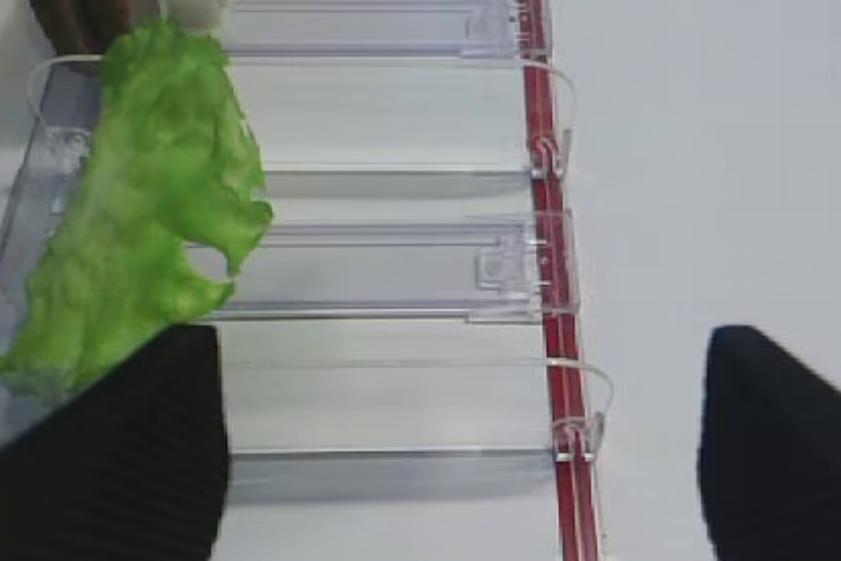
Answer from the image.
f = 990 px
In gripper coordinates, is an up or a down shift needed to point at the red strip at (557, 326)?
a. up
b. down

b

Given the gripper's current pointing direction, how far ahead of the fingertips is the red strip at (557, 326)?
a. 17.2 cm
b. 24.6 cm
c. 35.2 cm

a

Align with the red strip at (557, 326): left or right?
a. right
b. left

a

